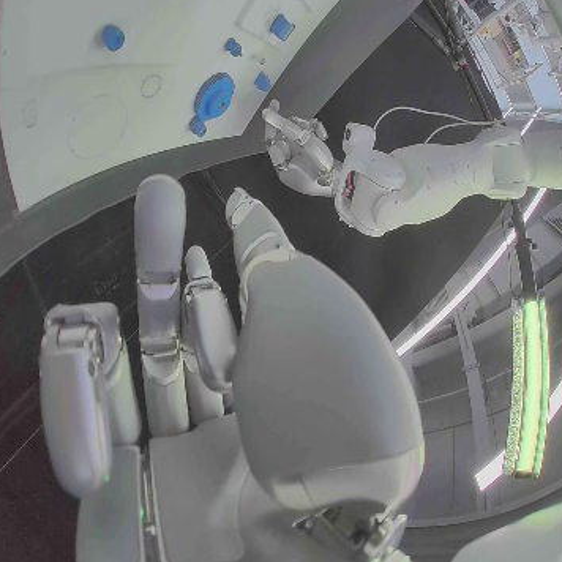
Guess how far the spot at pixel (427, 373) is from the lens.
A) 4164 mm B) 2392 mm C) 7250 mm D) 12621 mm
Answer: B)
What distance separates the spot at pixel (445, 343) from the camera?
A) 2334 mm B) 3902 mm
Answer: A)
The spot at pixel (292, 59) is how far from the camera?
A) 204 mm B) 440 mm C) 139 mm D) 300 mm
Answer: D)
